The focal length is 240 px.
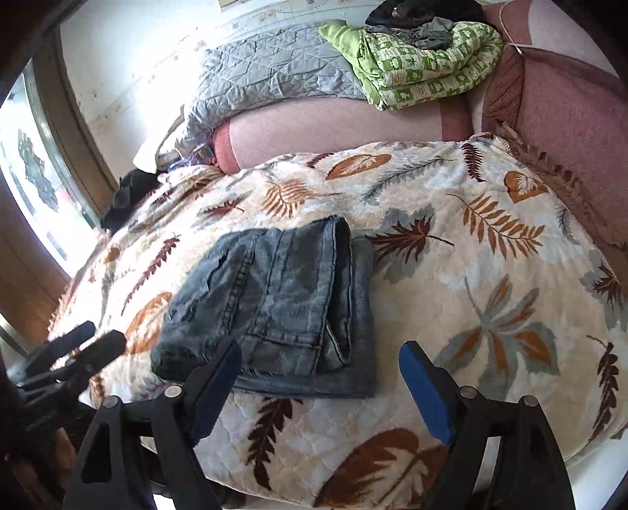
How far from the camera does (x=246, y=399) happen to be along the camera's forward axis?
20.8cm

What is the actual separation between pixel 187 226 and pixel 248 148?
0.327 meters

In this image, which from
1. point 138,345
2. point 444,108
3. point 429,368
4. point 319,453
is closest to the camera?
point 429,368

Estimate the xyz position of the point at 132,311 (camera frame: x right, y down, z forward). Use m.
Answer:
(-0.337, 0.064, 0.337)

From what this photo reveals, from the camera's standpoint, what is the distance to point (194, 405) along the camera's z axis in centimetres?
6.2

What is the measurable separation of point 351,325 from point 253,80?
68.8 cm

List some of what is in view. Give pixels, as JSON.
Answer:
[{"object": "window", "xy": [31, 188]}]

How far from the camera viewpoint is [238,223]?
16.99 inches

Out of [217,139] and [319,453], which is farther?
[217,139]

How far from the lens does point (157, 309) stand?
12.81 inches

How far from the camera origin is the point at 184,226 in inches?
19.64

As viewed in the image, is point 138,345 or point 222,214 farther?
point 222,214

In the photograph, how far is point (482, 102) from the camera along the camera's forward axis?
1.393 ft

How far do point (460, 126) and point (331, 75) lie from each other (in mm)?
393

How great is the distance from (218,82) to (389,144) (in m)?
0.556

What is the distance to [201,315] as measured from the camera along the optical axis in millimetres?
222

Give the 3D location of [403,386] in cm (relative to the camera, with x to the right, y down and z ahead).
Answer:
(7.4, 9.6, 18.4)

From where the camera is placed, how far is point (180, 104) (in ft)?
2.404
